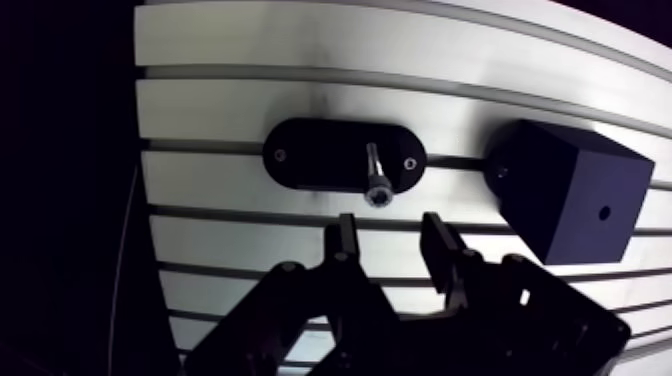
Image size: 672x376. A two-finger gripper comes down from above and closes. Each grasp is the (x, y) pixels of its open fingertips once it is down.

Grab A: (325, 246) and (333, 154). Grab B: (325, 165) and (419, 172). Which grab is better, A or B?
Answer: B

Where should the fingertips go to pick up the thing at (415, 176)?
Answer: [[334, 206], [380, 120]]

